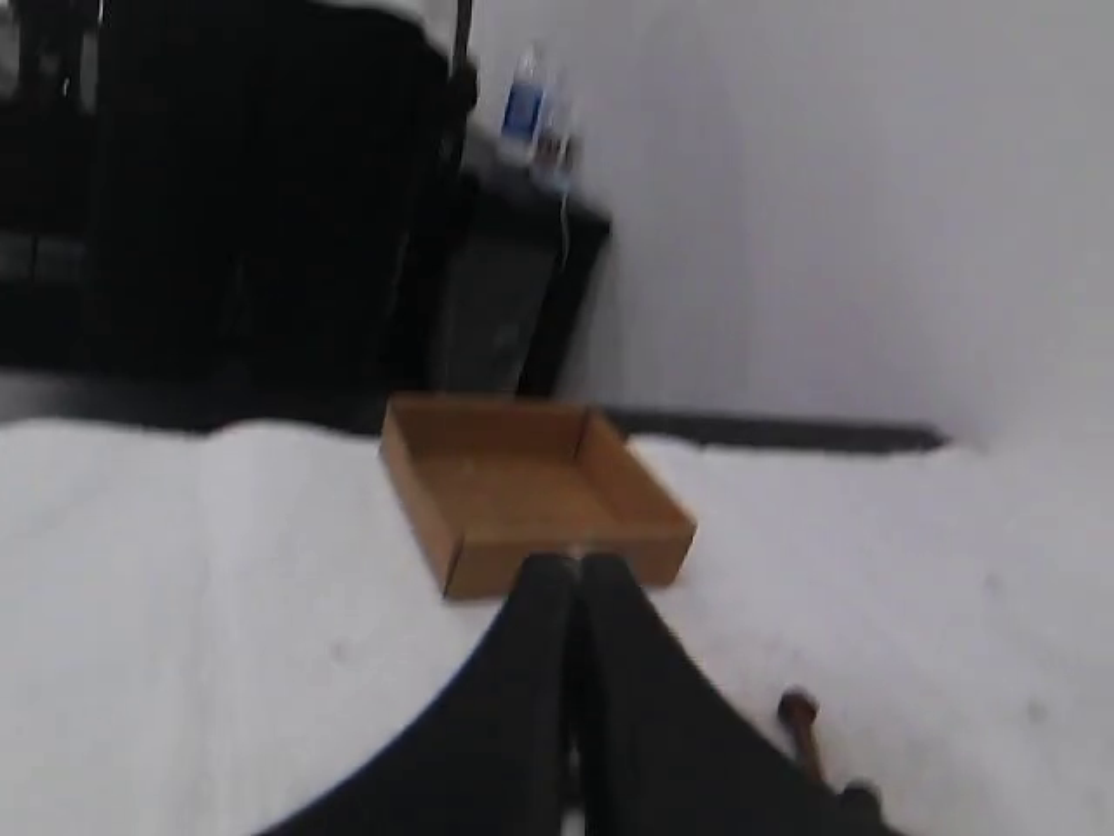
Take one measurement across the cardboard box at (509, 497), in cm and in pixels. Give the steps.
Actual size ≈ 17.3 cm
Endpoints: (397, 497), (672, 497)
Apparent size = 672 - 397 = 275 px
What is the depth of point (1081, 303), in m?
0.77
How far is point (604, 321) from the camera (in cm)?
160.4
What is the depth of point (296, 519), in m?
0.48
